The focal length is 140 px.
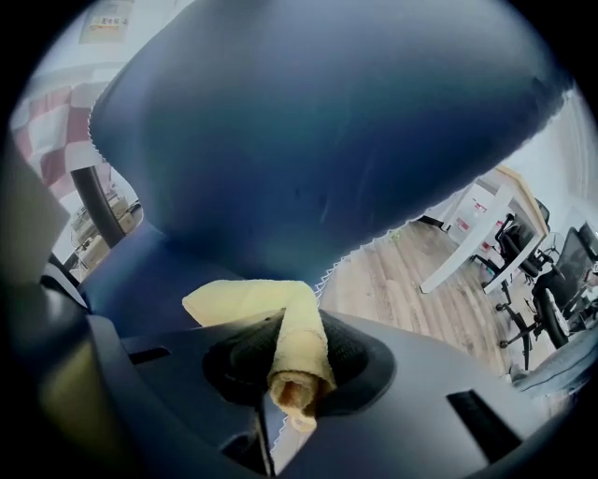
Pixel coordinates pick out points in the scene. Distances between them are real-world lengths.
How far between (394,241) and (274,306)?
1.203 m

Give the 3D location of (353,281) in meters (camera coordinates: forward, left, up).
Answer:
(0.724, -0.277, -0.231)

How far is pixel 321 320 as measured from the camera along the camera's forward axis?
0.094 metres

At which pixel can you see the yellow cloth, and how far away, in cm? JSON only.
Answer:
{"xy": [253, 299], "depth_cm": 12.4}

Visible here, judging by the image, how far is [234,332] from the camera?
6.9 centimetres

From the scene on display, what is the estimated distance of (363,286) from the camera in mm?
703

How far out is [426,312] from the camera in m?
0.599

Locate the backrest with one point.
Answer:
(328, 121)

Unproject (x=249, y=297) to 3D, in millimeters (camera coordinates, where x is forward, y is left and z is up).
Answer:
(125, 51, -56)

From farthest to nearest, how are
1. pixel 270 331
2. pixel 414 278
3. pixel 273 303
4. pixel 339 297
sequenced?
pixel 414 278 > pixel 339 297 > pixel 273 303 > pixel 270 331

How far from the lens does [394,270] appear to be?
811 mm

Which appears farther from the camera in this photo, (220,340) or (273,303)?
(273,303)

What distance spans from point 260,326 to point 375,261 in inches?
36.17

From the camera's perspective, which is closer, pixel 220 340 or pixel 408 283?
pixel 220 340

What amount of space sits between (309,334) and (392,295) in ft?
2.687

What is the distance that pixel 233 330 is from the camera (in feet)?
0.231

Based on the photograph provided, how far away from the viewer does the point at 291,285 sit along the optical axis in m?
0.126

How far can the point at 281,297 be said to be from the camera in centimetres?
12.1

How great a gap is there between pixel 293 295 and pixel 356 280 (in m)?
0.705
